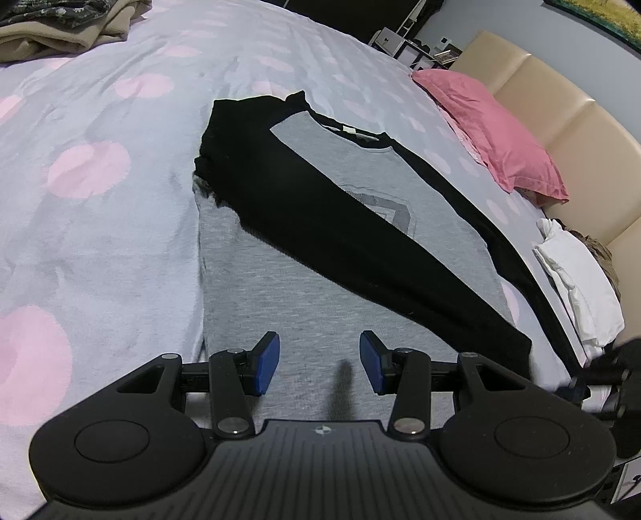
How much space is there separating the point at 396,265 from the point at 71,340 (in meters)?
0.245

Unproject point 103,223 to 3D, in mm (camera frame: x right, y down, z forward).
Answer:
(-139, -28, 153)

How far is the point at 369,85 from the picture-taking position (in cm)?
62.8

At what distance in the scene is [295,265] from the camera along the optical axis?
206 millimetres

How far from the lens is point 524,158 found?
2.382ft

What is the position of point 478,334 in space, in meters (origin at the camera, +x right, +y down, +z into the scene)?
(0.157, 0.067, 0.265)

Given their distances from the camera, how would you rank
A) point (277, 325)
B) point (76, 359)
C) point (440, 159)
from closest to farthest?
1. point (76, 359)
2. point (277, 325)
3. point (440, 159)

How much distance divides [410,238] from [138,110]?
0.299m

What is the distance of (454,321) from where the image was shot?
25.7 centimetres

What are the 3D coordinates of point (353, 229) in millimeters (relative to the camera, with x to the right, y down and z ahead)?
(28, -33, 254)

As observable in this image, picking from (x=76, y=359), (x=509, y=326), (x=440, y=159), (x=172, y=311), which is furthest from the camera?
(x=440, y=159)

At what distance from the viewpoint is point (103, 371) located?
0.374 ft

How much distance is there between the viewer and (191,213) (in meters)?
0.189

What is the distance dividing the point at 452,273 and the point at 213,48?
19.70 inches

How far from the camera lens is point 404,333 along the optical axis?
220 millimetres

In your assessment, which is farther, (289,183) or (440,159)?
(440,159)

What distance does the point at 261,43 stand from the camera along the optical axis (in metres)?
0.492

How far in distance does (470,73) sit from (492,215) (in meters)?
1.302

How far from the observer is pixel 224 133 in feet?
0.785

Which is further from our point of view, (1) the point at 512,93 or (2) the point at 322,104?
(1) the point at 512,93

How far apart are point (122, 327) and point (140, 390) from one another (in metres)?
0.077

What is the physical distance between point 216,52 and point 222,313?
0.445m

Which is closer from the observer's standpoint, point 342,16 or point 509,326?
point 509,326
